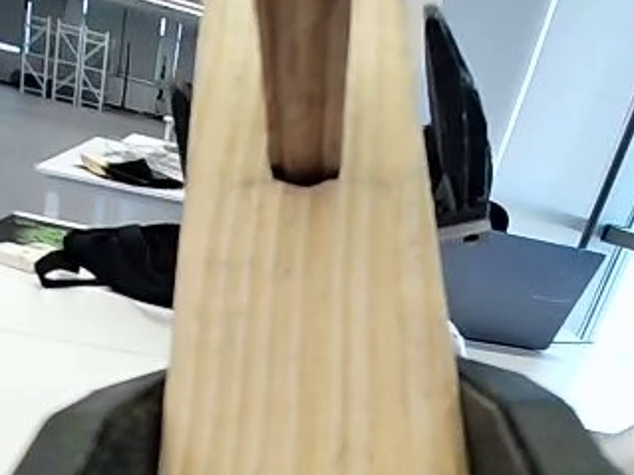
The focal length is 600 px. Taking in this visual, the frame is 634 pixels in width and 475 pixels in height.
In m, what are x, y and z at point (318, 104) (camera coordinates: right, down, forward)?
(0.000, -0.018, 0.087)

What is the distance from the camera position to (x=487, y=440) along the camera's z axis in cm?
7.2

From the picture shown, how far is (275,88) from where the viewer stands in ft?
0.280

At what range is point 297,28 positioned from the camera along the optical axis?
7.8 centimetres

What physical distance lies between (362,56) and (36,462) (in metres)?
0.082

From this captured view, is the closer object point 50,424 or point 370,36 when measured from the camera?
point 50,424

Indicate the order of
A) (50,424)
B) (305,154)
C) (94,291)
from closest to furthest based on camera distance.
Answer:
(50,424) < (305,154) < (94,291)

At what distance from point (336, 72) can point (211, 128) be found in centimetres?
2.9

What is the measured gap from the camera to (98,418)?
0.068 meters

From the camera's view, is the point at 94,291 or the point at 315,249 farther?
the point at 94,291

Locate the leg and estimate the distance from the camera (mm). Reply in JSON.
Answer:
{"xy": [315, 446], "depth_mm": 76}

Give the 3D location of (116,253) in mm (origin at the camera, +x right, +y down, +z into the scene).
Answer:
(-293, 23, 875)

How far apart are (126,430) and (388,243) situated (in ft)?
0.154

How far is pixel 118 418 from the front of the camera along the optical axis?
0.070 m

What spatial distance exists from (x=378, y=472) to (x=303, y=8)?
5.7cm

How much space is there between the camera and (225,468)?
7.4 cm

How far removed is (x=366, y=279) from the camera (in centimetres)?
9.0

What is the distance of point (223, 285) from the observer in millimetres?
89
